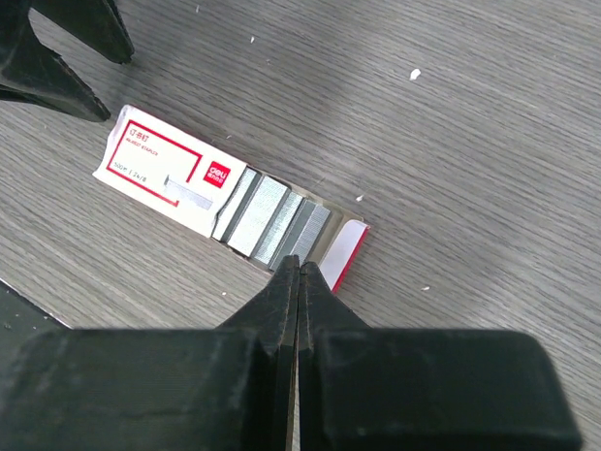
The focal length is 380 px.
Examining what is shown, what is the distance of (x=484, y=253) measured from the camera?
0.16 metres

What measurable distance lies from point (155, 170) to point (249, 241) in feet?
0.18

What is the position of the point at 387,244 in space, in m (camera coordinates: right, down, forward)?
(0.039, 0.009, 0.169)

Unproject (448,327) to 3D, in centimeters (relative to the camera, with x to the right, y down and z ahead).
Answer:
(6.5, 4.5, 16.7)

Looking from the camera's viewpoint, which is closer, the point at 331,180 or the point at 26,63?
the point at 26,63

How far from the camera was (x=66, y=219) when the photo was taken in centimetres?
19.7

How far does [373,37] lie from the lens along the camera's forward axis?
0.17 meters

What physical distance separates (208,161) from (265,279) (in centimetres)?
6.0

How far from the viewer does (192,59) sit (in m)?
0.19

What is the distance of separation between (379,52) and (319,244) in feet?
0.31

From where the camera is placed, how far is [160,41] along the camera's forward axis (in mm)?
194

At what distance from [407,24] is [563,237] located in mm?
116

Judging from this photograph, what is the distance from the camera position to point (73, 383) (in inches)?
1.26

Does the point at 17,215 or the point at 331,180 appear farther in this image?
the point at 17,215

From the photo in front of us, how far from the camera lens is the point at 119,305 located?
7.43 inches

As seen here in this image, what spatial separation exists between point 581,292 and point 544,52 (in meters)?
0.10

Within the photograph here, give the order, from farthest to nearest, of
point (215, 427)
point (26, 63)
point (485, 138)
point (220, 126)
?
point (220, 126)
point (485, 138)
point (26, 63)
point (215, 427)

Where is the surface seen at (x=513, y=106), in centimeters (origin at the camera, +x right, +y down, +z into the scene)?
(9.3, -5.2, 16.3)

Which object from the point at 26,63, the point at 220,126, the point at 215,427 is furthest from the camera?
the point at 220,126

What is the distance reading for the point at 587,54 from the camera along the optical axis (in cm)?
15.9

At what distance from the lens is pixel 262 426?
0.06 metres

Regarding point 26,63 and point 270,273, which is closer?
point 26,63

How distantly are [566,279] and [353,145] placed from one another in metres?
0.11
